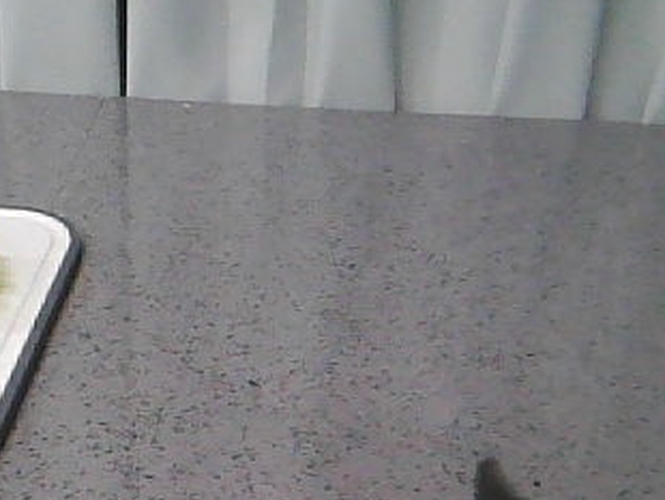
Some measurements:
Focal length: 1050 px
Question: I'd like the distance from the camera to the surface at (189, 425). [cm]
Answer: 43.9

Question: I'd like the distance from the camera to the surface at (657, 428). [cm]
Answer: 47.1

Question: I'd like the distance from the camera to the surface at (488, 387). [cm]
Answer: 48.6

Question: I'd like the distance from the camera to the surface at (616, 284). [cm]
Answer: 58.6

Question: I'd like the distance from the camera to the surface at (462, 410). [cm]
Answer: 46.7

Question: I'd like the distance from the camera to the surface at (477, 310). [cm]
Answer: 54.7

